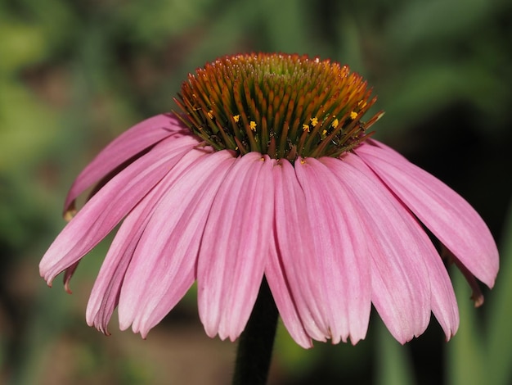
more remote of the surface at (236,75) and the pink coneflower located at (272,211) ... surface at (236,75)
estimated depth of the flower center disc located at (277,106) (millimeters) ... 190
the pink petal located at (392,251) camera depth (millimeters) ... 173
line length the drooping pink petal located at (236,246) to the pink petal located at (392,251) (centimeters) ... 2.6
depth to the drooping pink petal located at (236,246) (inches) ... 6.5
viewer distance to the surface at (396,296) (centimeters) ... 17.0
